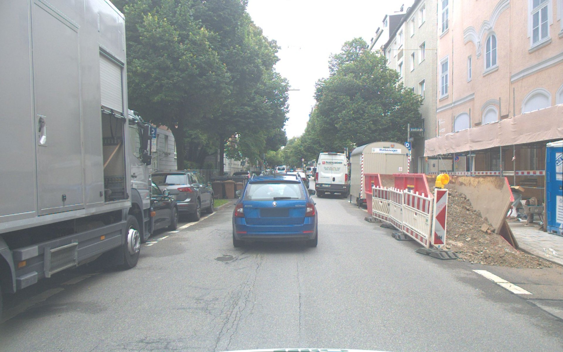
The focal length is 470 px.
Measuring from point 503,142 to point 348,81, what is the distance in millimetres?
17895

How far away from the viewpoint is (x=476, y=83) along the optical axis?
72.5ft

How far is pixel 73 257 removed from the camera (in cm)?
537

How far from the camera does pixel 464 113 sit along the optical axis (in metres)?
23.7

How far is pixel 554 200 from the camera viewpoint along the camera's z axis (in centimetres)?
1211

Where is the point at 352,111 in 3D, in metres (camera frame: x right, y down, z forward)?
(4.65, -4.08, 33.15)

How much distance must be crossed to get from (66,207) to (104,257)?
7.45 ft

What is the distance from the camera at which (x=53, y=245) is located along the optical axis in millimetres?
4985

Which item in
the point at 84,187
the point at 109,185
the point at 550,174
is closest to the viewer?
the point at 84,187

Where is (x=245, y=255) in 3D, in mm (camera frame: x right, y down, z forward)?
(-748, 1448, 8690)

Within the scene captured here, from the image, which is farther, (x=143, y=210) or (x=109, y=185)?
(x=143, y=210)

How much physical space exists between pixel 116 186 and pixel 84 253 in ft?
6.34

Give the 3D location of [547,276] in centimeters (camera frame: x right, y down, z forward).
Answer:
(412, 155, 746)

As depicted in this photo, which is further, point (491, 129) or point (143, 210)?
point (491, 129)

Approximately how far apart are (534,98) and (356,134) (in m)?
19.1

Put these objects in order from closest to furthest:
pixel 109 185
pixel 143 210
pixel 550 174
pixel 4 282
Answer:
pixel 4 282 → pixel 109 185 → pixel 143 210 → pixel 550 174

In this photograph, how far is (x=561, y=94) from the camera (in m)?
15.1

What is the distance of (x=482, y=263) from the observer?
28.0 feet

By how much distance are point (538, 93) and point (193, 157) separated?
39796 mm

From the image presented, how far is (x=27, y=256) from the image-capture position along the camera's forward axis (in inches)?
171

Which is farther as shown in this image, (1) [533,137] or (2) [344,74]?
(2) [344,74]

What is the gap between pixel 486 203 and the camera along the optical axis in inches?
450

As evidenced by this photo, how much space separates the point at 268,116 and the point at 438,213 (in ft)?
73.7
